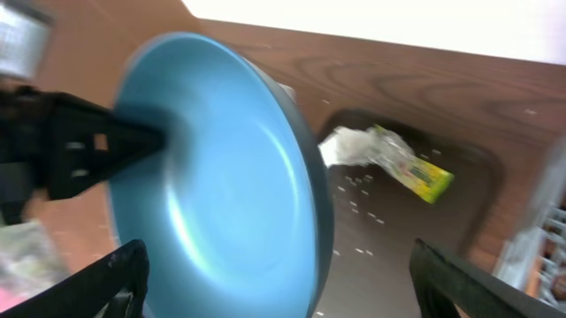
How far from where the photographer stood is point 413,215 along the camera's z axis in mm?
436

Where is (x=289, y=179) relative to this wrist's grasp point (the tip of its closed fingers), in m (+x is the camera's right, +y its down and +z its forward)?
(0.006, -0.022, 0.070)

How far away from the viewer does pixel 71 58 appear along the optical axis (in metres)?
0.813

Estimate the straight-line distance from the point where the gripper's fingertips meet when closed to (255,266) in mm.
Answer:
107

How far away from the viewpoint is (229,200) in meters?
0.207

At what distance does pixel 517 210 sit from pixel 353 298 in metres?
0.257

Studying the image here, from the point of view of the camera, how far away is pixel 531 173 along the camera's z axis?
1.322ft

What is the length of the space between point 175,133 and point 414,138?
0.406 meters

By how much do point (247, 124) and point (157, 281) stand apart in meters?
0.142

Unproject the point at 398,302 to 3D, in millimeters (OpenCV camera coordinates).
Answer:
(164, 201, 396)

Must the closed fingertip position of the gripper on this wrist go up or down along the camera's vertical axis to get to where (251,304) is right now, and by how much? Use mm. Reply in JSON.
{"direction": "down", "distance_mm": 62}

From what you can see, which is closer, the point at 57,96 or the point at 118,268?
the point at 118,268

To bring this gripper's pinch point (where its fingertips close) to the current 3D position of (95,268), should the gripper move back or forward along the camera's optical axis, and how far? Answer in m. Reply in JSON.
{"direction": "back", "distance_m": 0.018}

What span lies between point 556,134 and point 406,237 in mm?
261

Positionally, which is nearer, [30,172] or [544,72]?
[30,172]

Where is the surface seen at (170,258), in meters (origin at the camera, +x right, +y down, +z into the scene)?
(-0.088, 0.081, 0.229)

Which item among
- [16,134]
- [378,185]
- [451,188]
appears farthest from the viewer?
[378,185]

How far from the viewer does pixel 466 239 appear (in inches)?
15.62

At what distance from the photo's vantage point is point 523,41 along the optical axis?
45.2 cm

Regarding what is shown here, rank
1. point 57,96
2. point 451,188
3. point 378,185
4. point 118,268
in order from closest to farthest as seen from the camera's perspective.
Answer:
1. point 118,268
2. point 57,96
3. point 451,188
4. point 378,185

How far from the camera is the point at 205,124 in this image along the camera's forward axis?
212mm

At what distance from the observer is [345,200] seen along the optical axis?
489 millimetres

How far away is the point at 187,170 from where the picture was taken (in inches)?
9.29

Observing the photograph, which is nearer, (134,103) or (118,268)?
(118,268)

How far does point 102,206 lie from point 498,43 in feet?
3.020

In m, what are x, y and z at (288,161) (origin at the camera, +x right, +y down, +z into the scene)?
(0.005, 0.002, 0.163)

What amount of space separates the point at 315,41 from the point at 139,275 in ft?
2.270
